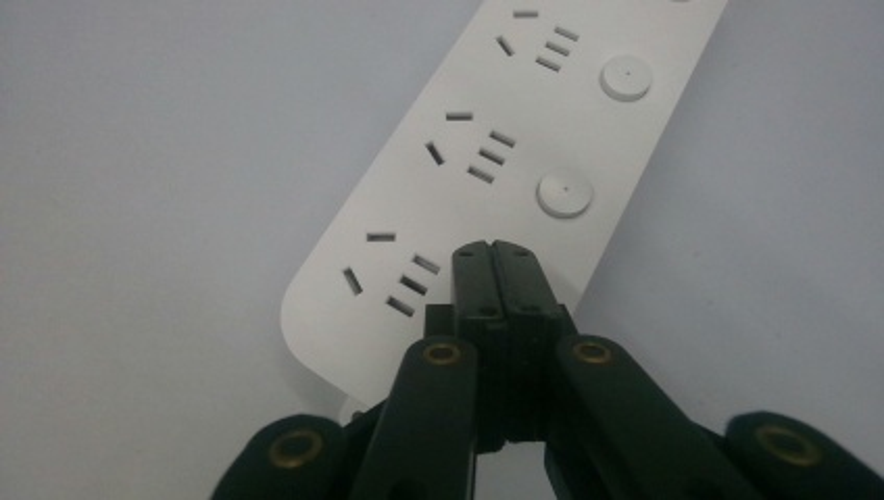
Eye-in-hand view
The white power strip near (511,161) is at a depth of 12.5 cm.
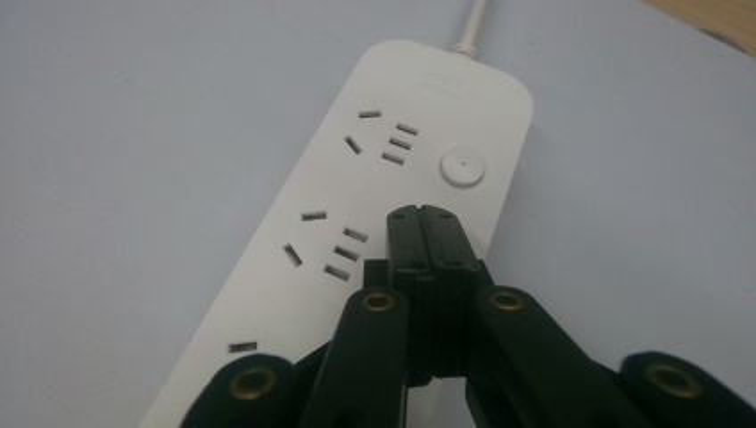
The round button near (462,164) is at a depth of 12.6 cm.
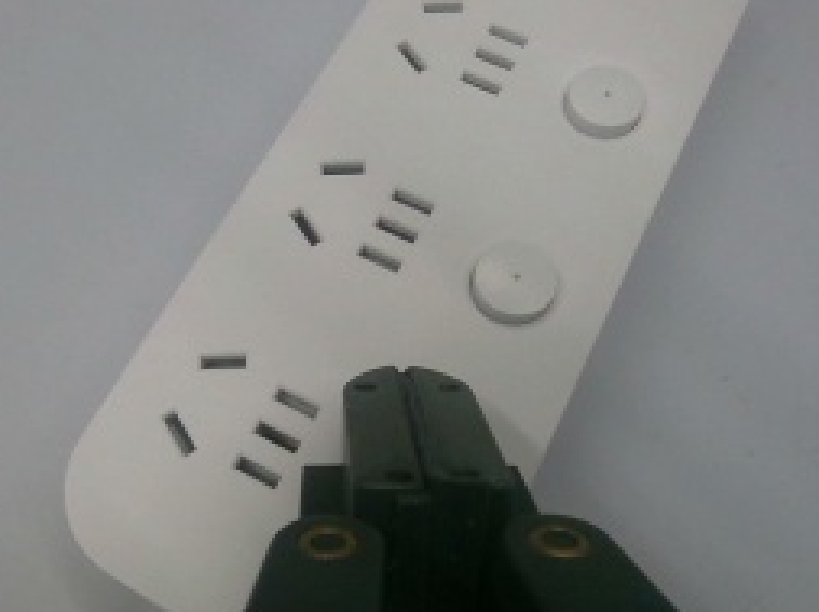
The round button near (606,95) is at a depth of 12.8 cm.
